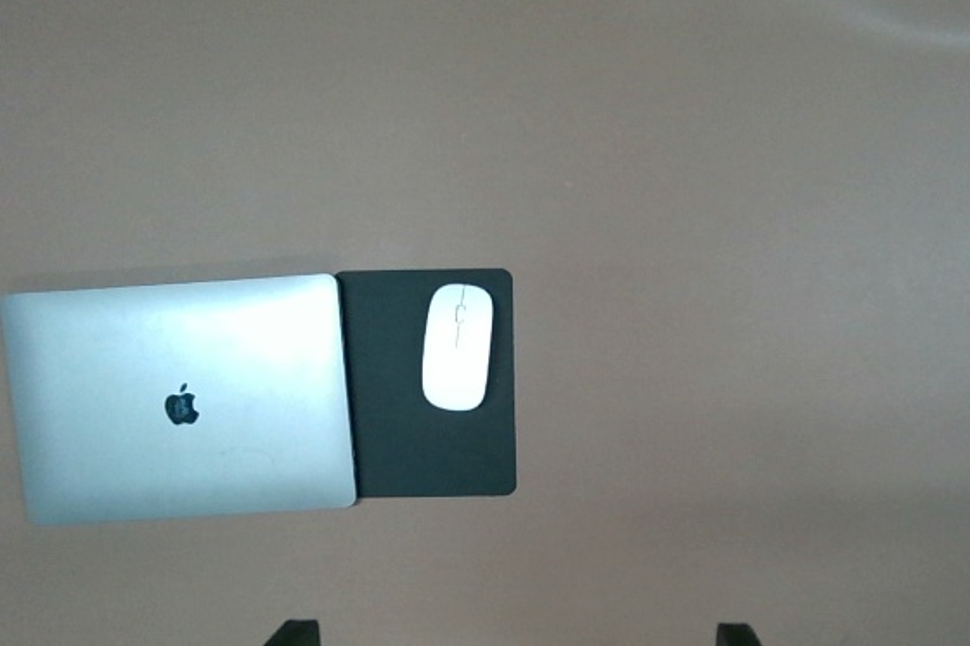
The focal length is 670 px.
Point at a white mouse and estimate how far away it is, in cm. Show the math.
Pixel: (458, 345)
Opposite edges: (452, 409), (462, 285)
Size in pixels = √((462 - 452)² + (409 - 285)²) = 124 px
Actual size ≈ 11.2 cm
Depth = focal length × actual size / size in pixels = 670 × 11.2 / 124 = 60.5 cm
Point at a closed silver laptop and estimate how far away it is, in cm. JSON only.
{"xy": [182, 397], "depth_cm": 60.4}
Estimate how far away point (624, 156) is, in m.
0.603
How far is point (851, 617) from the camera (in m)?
0.644
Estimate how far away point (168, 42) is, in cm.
58.5
